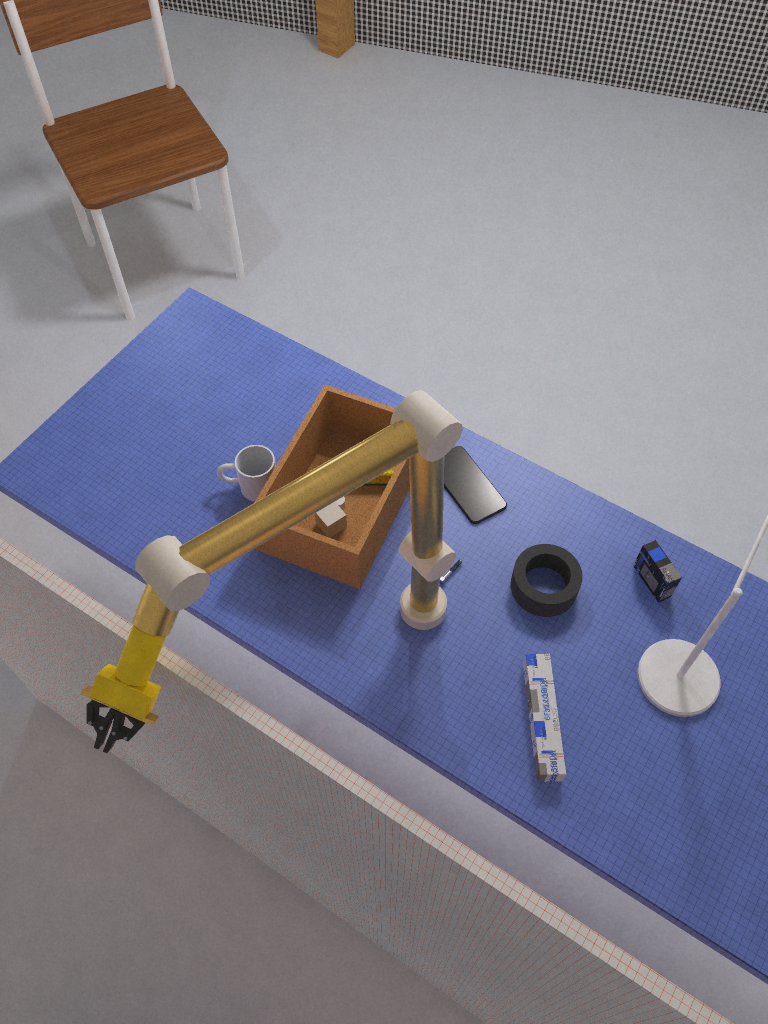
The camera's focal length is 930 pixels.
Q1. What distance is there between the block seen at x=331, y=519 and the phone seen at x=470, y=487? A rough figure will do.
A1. roughly 1 ft

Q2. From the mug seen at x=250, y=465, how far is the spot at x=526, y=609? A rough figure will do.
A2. It's about 2 ft.

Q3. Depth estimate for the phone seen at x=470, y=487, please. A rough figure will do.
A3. The depth is 6 ft.

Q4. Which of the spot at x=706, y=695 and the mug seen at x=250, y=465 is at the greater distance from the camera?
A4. The mug seen at x=250, y=465 is the farther one.

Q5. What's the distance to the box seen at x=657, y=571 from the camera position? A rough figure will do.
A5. Around 5 ft.

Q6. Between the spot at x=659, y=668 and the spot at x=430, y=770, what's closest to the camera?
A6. That's the spot at x=659, y=668.

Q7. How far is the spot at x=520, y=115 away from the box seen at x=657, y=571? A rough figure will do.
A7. I'd say 8 ft.

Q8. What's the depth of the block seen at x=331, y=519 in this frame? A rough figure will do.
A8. Looks like 5 ft.

